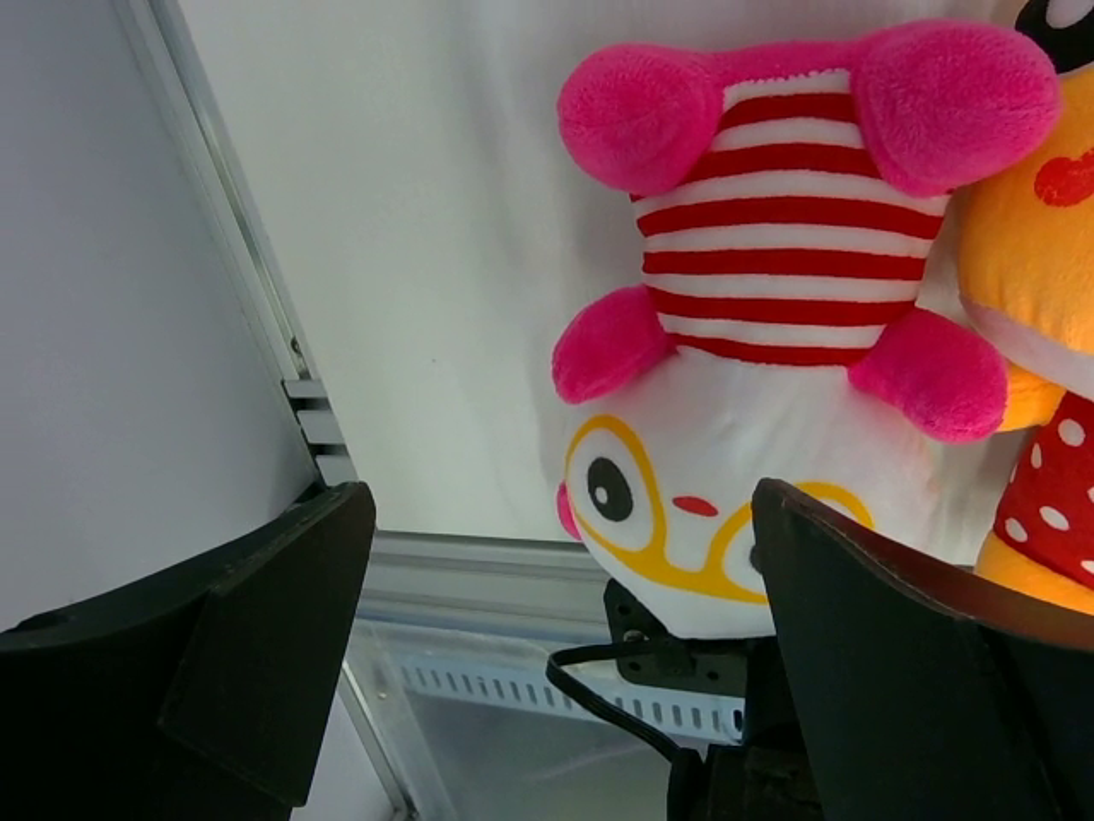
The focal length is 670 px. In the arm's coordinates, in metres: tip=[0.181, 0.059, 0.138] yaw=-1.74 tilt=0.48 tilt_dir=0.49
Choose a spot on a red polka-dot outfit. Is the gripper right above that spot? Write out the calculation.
Red polka-dot outfit: pixel (1046, 508)
Going straight down, the gripper lands at: (624, 378)
Gap right in the picture ~ 0.129 m
Gap up in the picture ~ -0.038 m
Picture right, in the arm's axes = (cos(yaw), sin(yaw)) = (cos(-1.74), sin(-1.74)) = (-0.168, -0.986)
Picture up, in the arm's axes = (-sin(yaw), cos(yaw)) = (0.986, -0.168)
Move = gap right * picture right + gap up * picture up = 0.129 * (-0.168, -0.986) + (-0.038) * (0.986, -0.168) = (-0.059, -0.121) m
New position = tip + move = (0.181, 0.059) + (-0.059, -0.121) = (0.122, -0.062) m
Distance to move = sqrt((-0.059)**2 + (-0.121)**2) = 0.135 m
Lined up (within 0.02 m)? 0.135 >= 0.02, so no
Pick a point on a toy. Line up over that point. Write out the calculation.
Toy: pixel (788, 171)
Going straight down, the gripper lands at: (624, 378)
Gap right in the picture ~ 0.038 m
Gap up in the picture ~ 0.060 m
Picture right, in the arm's axes = (cos(yaw), sin(yaw)) = (cos(-1.74), sin(-1.74)) = (-0.168, -0.986)
Picture up, in the arm's axes = (-sin(yaw), cos(yaw)) = (0.986, -0.168)
Move = gap right * picture right + gap up * picture up = 0.038 * (-0.168, -0.986) + 0.060 * (0.986, -0.168) = (0.053, -0.048) m
New position = tip + move = (0.181, 0.059) + (0.053, -0.048) = (0.234, 0.011) m
Distance to move = sqrt(0.053**2 + (-0.048)**2) = 0.072 m
Lined up already (within 0.02 m)? 0.072 >= 0.02, so no
